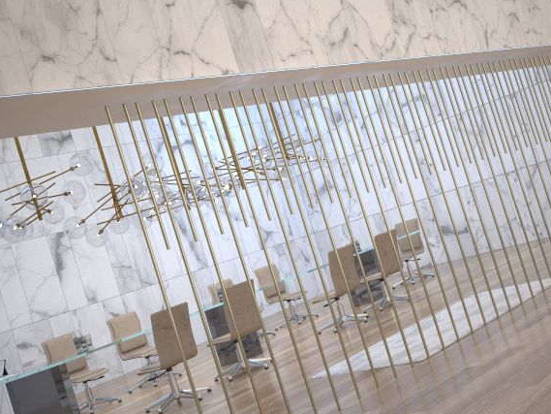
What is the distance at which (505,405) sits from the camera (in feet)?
16.2

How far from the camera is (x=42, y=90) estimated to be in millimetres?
4872

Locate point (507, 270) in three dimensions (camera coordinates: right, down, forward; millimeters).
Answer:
(3131, 861, 11446)

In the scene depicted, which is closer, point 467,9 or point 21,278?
point 467,9

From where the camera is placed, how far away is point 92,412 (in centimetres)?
1048

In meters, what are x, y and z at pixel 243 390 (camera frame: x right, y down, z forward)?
(-0.32, 1.82, 8.58)

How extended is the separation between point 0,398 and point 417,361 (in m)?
7.66

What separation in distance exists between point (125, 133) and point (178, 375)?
5.35 m

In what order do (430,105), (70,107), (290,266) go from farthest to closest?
(290,266) > (430,105) > (70,107)

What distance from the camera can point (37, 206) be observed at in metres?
9.08

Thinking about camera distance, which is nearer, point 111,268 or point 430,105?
point 430,105

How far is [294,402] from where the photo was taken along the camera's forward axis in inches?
279

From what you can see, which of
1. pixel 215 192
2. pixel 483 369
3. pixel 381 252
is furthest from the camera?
pixel 381 252

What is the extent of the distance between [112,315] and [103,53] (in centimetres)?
950

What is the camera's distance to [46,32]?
4.99 m

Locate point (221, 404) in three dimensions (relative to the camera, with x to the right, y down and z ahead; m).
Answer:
(-0.51, 1.86, 8.14)

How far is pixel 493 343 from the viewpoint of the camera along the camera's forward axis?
270 inches

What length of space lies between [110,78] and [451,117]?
10.8 metres

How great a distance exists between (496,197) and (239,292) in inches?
270

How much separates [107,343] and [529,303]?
14.0 ft

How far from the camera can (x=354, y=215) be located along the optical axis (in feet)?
56.2

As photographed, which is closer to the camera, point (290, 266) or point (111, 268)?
point (111, 268)

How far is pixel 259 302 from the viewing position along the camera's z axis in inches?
647
